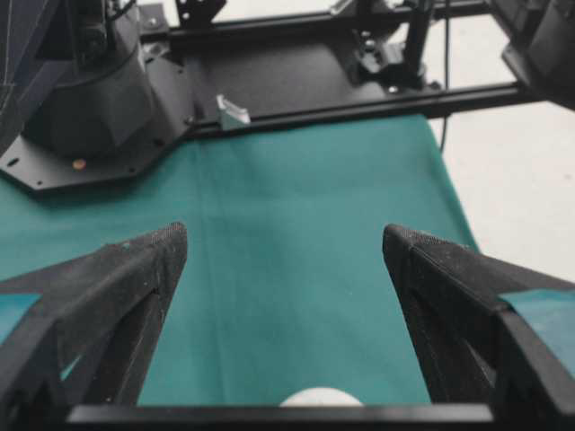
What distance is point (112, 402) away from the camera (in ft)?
0.397

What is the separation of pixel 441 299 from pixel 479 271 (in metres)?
0.012

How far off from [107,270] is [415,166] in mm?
477

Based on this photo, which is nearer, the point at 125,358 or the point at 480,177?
the point at 125,358

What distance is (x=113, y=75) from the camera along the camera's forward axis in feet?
1.601

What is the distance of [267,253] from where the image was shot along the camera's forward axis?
48.9 centimetres

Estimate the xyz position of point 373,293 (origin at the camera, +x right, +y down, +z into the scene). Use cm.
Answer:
(7.5, 6.7, 46.5)

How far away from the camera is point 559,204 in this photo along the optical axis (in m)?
1.389

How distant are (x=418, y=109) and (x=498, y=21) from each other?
0.216m

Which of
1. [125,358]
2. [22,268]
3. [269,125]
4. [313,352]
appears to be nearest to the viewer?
[125,358]

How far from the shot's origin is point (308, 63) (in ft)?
2.189

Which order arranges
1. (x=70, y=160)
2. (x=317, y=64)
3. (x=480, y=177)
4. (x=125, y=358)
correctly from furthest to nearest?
1. (x=480, y=177)
2. (x=317, y=64)
3. (x=70, y=160)
4. (x=125, y=358)

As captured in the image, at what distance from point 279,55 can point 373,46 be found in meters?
0.112

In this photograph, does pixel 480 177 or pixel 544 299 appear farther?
pixel 480 177

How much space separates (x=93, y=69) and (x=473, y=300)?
0.448 meters

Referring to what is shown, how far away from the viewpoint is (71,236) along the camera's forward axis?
19.58 inches

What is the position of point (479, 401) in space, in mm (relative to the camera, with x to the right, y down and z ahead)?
(43, 41, 122)

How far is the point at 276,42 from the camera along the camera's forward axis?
692 millimetres

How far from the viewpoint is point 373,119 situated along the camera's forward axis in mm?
602

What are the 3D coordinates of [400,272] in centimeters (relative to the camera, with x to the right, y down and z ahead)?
(3.2, 1.6, 15.1)

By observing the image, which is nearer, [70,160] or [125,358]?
[125,358]

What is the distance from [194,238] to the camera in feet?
1.633

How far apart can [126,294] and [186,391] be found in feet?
1.042
